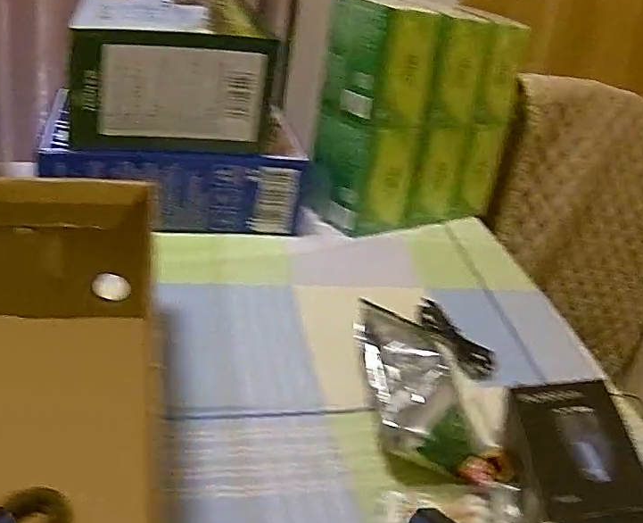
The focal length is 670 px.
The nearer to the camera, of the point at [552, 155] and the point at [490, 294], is the point at [490, 294].
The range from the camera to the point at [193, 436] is 45.4 cm.
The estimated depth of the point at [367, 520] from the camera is 41.8 cm.
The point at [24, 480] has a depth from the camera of 37.9 cm.
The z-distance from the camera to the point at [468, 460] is 44.8 cm.
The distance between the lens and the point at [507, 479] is 43.3 cm.
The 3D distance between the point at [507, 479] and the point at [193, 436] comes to 22.5 cm.
